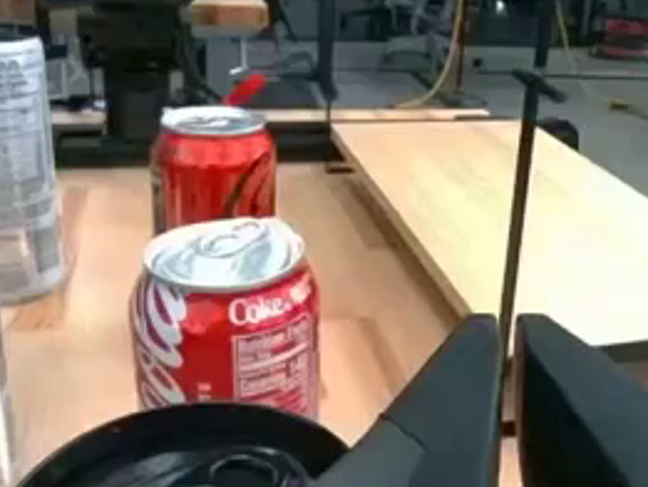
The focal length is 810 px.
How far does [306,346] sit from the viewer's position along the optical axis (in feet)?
0.938

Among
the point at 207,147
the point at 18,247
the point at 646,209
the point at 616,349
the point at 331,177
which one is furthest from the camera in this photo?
the point at 331,177

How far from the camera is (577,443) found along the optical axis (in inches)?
2.85

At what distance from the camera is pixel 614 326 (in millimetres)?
395

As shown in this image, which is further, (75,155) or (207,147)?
(75,155)

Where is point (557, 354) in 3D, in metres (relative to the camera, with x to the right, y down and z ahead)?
(0.026, 0.012, 0.088)

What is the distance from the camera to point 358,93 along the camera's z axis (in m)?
3.909

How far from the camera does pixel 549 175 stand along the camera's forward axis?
23.88 inches

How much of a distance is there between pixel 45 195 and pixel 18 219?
0.021m

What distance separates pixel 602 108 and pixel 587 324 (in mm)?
4072

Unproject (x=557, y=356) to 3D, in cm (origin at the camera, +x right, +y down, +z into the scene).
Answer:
(2.6, 1.3, 8.7)

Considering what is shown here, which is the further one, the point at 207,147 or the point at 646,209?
the point at 646,209

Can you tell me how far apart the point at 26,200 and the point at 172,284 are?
0.265 meters

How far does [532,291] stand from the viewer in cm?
42.8

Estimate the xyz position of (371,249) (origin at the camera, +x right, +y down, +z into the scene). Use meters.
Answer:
(0.036, 0.004, 0.580)

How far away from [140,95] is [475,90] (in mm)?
3639

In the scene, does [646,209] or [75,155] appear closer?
[646,209]

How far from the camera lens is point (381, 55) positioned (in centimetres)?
467.1

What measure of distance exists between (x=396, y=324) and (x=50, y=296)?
8.02 inches

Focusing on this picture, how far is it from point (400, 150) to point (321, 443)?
427mm

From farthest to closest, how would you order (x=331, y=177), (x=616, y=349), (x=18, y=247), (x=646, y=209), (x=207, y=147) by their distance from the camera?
(x=331, y=177) > (x=646, y=209) > (x=18, y=247) > (x=207, y=147) > (x=616, y=349)

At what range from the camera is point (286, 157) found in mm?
766

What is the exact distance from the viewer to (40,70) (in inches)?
19.52
